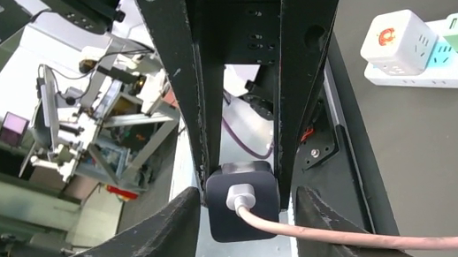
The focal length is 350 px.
Q1. Is the white adapter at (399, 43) narrow enough for a 5.9cm grip?
[a] No [b] Yes
A1. [a]

Q2. Move the white adapter, not the camera: which way, horizontally, gets it centred in the image?
[a] right [b] left
A2. [b]

